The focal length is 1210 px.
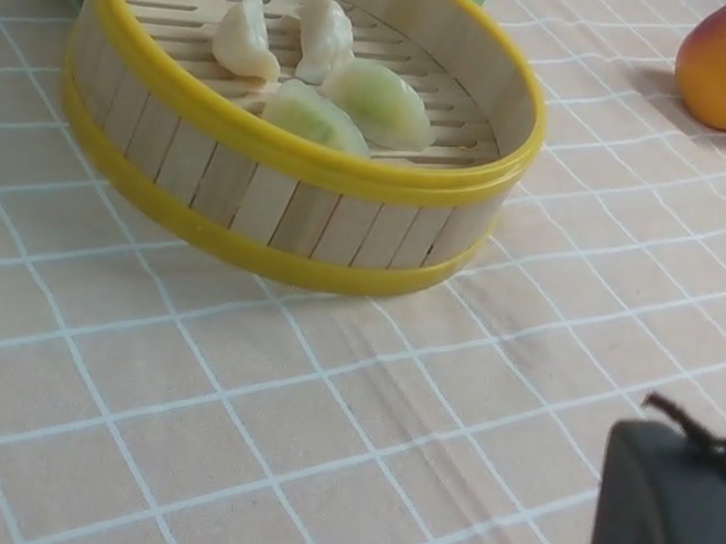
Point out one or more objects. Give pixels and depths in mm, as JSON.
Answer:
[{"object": "steamer", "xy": [224, 125], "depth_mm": 481}, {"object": "dumplings", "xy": [243, 41], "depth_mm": 559}]

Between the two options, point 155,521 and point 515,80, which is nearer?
point 155,521

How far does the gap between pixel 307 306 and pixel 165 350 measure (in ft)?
0.267

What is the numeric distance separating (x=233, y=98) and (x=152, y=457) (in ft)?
0.618

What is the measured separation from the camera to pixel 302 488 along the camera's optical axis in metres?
0.459

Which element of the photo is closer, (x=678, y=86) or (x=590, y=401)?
(x=590, y=401)

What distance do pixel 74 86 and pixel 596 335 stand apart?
0.926ft

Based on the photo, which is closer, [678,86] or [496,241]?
[496,241]

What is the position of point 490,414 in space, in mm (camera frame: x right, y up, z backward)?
(55, -61, -540)

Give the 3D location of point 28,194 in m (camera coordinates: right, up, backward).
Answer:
(-0.143, 0.033, -0.509)

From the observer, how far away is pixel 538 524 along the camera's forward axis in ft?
1.645

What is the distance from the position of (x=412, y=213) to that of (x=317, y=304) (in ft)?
0.201

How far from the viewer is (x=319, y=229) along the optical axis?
51.0 cm

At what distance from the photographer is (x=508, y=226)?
0.661m

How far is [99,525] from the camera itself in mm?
403

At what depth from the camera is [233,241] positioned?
518mm

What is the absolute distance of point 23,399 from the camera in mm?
427

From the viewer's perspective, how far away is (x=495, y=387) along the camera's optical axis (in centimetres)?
55.5
